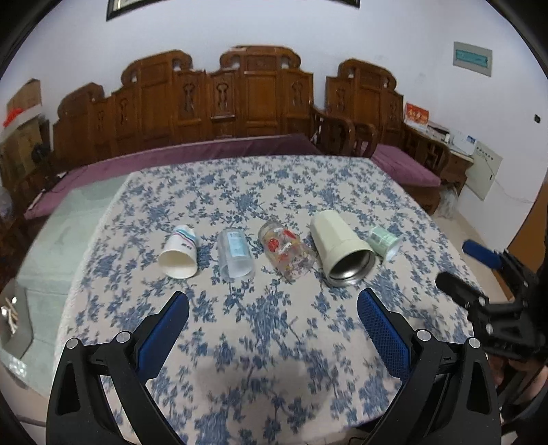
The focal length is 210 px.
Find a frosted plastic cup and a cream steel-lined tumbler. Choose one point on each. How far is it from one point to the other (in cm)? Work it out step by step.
Frosted plastic cup: at (235, 253), depth ≈ 32.8 cm
Cream steel-lined tumbler: at (341, 246), depth ≈ 31.5 cm
Gap in the image plane ≈ 16.5 cm
Depth gap = 32.8 - 31.5 = 1.3 cm
Straight-line distance = sqrt(gap in the image plane^2 + depth gap^2) = sqrt(16.5^2 + 1.3^2) = 16.6 cm
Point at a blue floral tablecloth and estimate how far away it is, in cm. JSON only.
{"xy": [260, 322], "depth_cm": 30.1}
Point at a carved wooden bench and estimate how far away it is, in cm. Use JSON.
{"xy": [240, 103], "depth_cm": 113.8}
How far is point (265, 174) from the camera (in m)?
0.64
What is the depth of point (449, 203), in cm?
132.3
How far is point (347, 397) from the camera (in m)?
0.21
